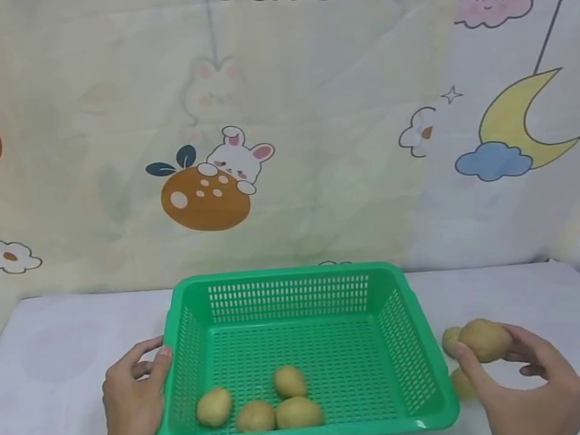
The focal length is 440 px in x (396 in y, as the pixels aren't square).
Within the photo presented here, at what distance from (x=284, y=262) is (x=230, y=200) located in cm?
18.3

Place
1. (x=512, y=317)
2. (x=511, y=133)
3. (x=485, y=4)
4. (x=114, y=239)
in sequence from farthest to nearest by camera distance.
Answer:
(x=512, y=317) > (x=114, y=239) > (x=511, y=133) > (x=485, y=4)

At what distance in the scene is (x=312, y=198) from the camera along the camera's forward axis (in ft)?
2.19

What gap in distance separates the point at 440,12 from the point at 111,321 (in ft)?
2.31

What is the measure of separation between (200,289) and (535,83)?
563 millimetres

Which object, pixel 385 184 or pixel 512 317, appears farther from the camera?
pixel 512 317

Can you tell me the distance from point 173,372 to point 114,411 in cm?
8.4

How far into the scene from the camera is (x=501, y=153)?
641mm

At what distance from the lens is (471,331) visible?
19.04 inches

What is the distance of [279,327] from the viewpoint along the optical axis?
0.72 meters

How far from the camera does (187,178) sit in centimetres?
62.1

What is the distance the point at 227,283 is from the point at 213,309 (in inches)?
2.25

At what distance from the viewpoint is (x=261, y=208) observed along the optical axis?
66.1 centimetres

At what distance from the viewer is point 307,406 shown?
578mm

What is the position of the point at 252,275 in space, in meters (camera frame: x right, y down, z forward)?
(-0.058, 0.099, 0.678)

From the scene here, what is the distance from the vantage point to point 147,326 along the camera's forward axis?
2.419 feet

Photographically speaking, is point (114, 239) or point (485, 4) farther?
point (114, 239)

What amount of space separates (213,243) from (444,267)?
0.44 m

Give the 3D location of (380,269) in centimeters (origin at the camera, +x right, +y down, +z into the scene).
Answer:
(13.8, 8.9, 68.2)

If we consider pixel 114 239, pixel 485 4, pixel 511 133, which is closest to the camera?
pixel 485 4

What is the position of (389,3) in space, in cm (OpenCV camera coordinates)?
(11.0, -26.5, 47.4)

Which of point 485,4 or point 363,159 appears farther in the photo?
point 363,159

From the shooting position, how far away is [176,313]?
0.62 m
